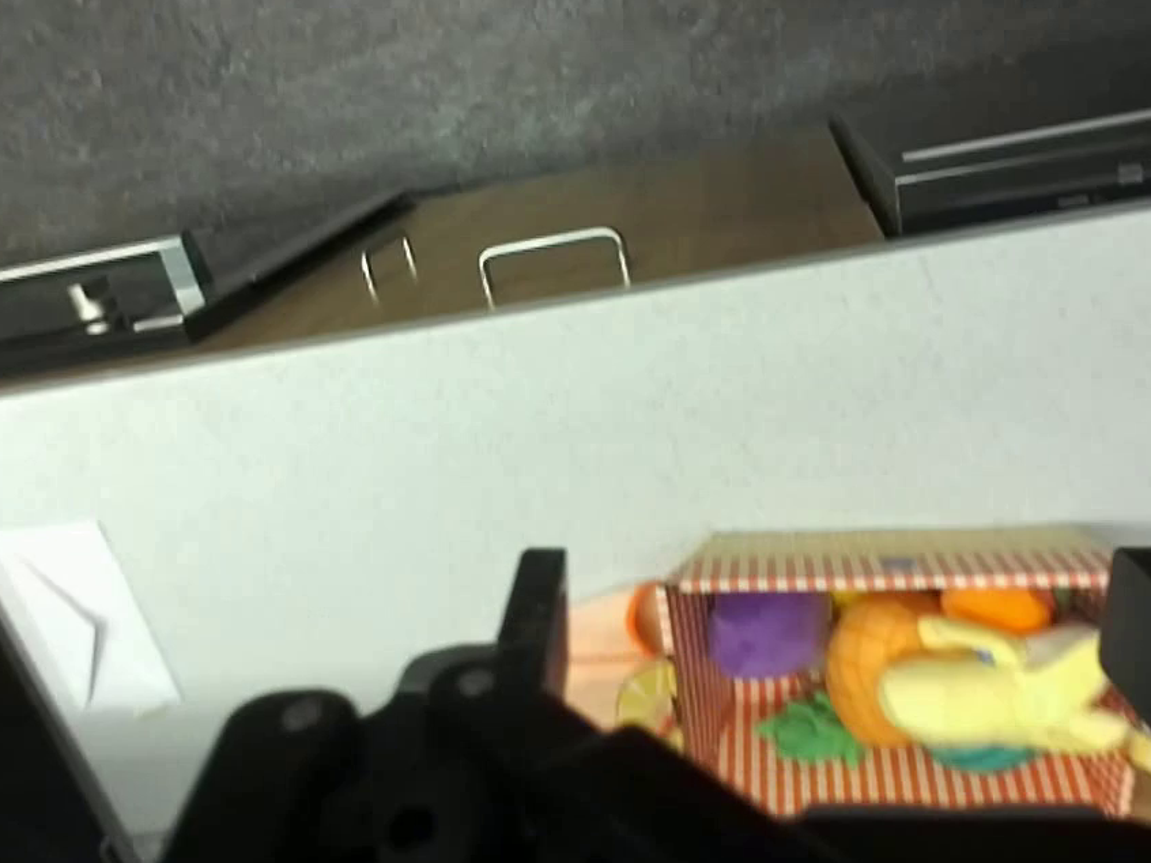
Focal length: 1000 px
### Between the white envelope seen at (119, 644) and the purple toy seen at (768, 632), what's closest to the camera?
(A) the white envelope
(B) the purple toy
B

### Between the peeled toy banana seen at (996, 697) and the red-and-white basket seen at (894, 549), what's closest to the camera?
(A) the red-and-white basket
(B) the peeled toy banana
B

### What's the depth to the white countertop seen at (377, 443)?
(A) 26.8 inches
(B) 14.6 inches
A

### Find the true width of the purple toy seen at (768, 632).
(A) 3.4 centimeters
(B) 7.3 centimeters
B

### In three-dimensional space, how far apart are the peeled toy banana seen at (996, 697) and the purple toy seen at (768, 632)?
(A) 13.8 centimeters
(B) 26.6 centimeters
A

